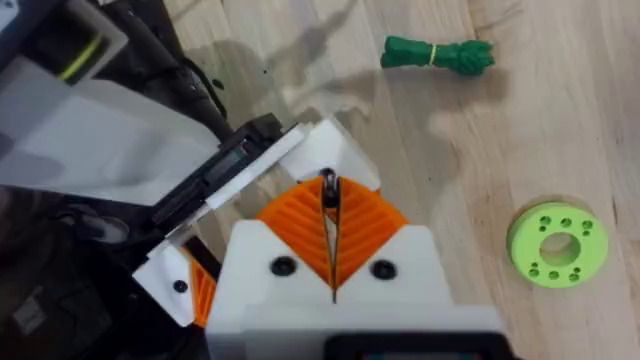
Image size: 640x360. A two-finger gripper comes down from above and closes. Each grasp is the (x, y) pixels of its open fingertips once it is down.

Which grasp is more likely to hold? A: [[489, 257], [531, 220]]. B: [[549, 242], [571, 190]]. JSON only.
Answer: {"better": "B", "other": "finger_hits_object"}

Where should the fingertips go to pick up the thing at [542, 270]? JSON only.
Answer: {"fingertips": [[511, 276], [554, 240]]}

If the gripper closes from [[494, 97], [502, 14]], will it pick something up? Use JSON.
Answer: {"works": false, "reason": "slips"}

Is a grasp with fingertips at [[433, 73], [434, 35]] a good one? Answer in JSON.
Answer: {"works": true}

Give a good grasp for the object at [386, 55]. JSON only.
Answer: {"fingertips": [[430, 78], [436, 33]]}

